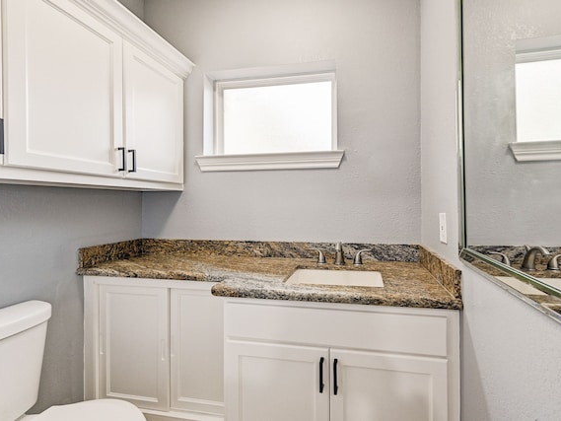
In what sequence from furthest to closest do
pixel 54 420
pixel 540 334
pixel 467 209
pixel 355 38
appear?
pixel 355 38 > pixel 54 420 > pixel 467 209 > pixel 540 334

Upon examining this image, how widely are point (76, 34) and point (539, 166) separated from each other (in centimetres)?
161

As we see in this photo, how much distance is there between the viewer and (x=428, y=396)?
1.13 m

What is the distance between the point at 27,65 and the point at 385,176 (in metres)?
1.67

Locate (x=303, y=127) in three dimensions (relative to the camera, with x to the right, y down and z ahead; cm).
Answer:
(15, -53, 202)

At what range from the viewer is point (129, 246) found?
206 centimetres

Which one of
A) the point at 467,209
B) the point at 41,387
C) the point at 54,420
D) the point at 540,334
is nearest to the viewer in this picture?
the point at 540,334

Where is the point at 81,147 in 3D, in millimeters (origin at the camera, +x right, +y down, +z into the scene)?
(-817, -260, 1313)

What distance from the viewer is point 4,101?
1.02 m

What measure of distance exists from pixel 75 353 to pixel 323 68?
2.11m

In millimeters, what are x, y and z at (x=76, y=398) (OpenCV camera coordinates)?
(-1059, 978, 1661)

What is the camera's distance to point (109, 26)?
1.44m

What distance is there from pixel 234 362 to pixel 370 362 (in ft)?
1.79

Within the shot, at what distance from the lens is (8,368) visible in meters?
1.16

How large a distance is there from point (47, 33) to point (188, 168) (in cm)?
103

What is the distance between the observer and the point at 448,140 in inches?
47.8

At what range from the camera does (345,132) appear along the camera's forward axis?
187 centimetres

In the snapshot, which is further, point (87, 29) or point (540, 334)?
point (87, 29)

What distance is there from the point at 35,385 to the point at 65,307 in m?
0.41

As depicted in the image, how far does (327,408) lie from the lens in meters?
1.20

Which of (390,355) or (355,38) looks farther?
(355,38)

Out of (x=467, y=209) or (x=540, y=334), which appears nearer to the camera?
(x=540, y=334)

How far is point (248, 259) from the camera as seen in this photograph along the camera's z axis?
192 centimetres
